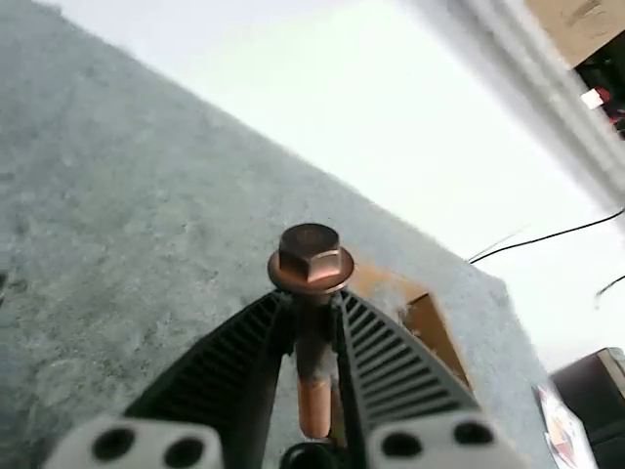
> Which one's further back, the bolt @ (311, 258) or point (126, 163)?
Comparing the bolt @ (311, 258) with point (126, 163), the object at greater depth is point (126, 163).
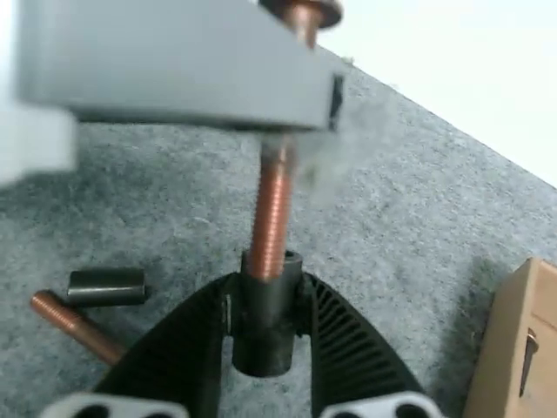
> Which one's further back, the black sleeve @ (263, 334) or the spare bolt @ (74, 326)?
Comparing the black sleeve @ (263, 334) with the spare bolt @ (74, 326), the object at greater depth is the spare bolt.
